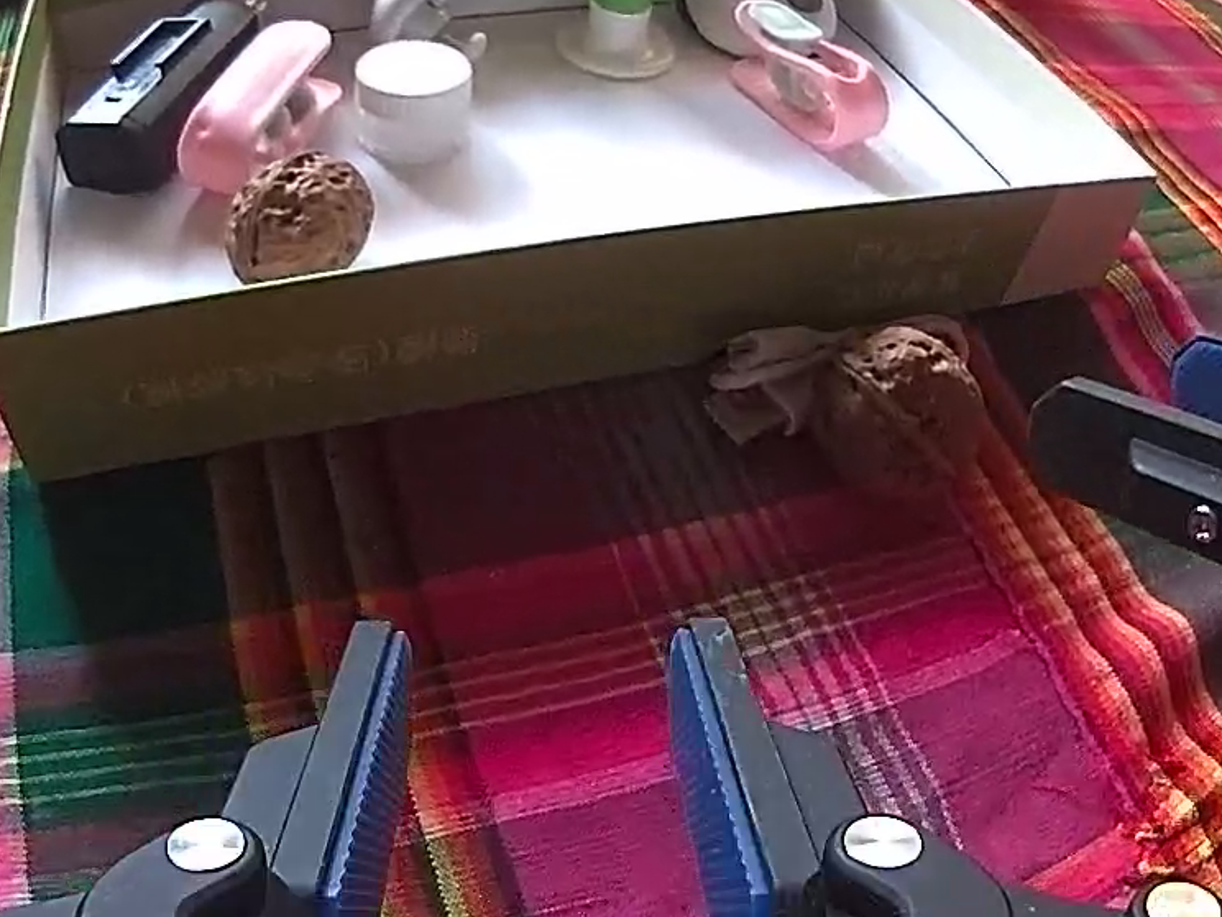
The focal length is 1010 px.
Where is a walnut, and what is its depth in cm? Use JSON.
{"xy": [306, 214], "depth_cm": 17.9}
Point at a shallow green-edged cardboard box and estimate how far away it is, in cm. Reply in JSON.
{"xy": [698, 258], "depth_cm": 17.0}
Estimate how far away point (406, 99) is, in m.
0.22
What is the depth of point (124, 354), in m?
0.14
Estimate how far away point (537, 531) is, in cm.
16.6
